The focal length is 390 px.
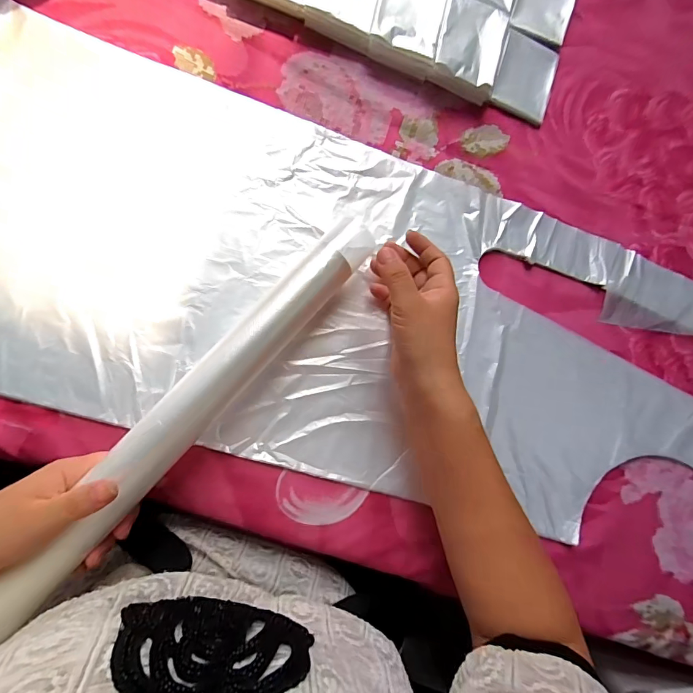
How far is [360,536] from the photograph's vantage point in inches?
13.64

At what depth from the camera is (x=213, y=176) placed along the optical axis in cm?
34.0

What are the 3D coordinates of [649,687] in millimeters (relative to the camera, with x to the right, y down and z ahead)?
(340, 382, 437)

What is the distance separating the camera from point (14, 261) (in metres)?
0.310

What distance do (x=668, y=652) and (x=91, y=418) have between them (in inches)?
23.01

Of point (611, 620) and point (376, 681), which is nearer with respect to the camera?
point (376, 681)

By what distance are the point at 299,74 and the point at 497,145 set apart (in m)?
0.205

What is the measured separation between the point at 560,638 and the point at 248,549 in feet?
0.824

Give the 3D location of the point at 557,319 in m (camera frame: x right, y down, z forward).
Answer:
(0.212, -0.027, 0.392)

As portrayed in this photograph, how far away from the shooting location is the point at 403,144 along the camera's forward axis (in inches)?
14.95

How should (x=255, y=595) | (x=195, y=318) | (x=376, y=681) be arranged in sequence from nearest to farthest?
1. (x=376, y=681)
2. (x=255, y=595)
3. (x=195, y=318)

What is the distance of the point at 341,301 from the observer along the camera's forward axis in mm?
356

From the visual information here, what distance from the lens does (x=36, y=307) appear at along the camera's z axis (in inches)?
12.30

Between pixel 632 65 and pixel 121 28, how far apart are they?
52.5 centimetres

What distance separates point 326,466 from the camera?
0.342 meters

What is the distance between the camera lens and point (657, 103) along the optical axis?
1.414ft

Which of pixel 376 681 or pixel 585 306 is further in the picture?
pixel 585 306

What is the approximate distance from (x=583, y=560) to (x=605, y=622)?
0.068 meters

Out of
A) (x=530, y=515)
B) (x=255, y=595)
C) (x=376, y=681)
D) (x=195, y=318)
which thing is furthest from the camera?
(x=530, y=515)

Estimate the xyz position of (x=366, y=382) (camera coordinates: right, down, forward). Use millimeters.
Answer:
(18, 33, 356)

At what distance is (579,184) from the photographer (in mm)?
411

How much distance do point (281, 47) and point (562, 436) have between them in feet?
1.492

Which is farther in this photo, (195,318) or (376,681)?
(195,318)
